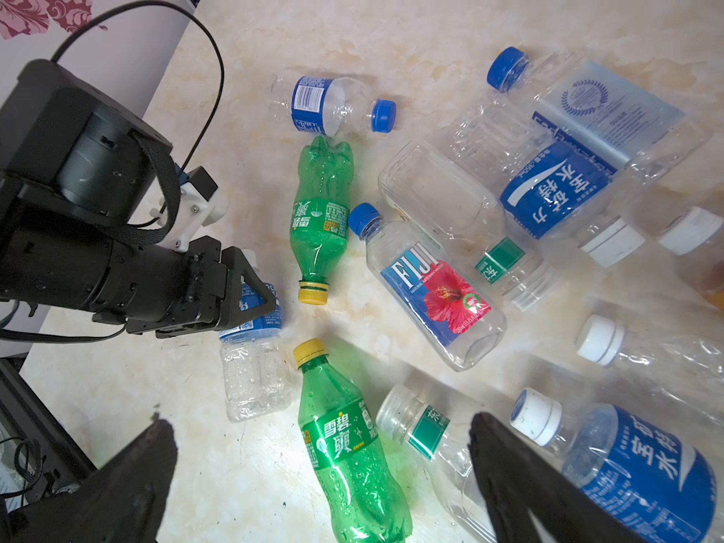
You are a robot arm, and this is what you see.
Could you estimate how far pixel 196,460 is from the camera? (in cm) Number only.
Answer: 33.1
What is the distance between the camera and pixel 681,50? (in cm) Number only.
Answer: 30.4
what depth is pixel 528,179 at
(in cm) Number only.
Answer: 25.3
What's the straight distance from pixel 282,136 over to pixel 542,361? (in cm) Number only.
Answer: 37.2
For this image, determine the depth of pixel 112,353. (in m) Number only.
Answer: 0.392
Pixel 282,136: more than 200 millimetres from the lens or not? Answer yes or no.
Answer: Yes
